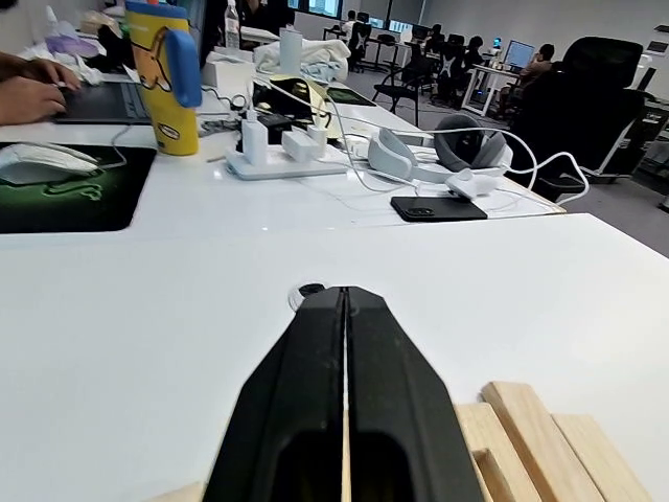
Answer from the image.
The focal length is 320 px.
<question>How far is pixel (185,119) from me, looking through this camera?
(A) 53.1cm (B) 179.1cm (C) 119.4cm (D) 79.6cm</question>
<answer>A</answer>
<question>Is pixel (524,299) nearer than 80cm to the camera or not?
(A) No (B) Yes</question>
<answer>B</answer>
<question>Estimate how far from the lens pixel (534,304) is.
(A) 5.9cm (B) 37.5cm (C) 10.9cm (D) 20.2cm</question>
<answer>B</answer>
